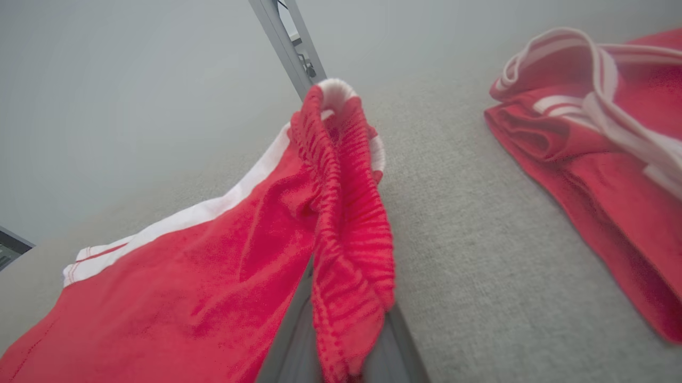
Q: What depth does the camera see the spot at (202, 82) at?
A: Looks like 541 millimetres.
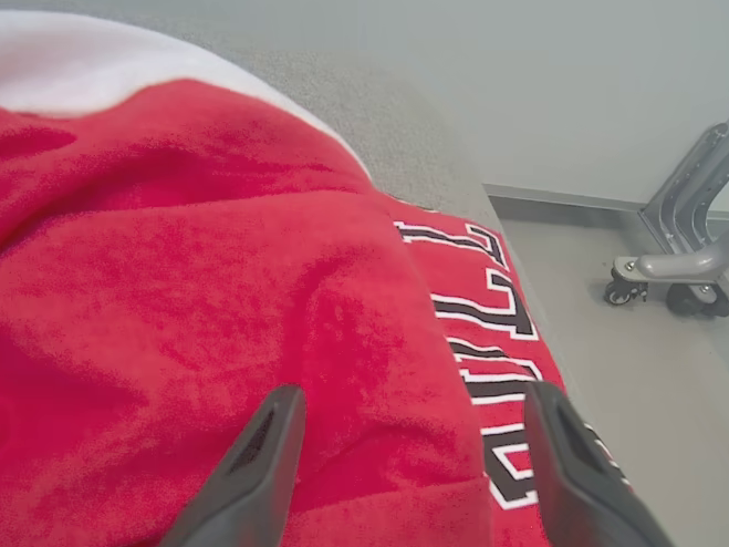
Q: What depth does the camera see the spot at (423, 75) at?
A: Looks like 663 millimetres.
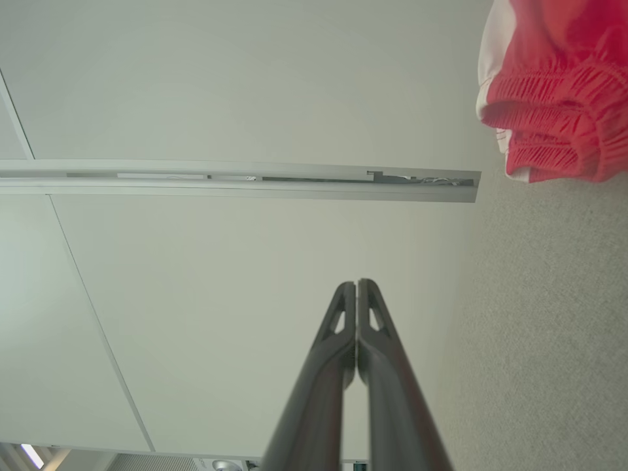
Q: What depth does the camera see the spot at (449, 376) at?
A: Looks like 466 millimetres.
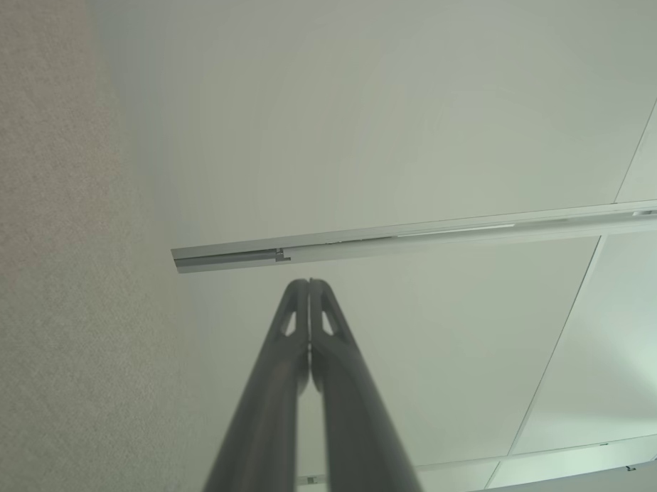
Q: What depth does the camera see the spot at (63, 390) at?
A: Looks like 192 millimetres.
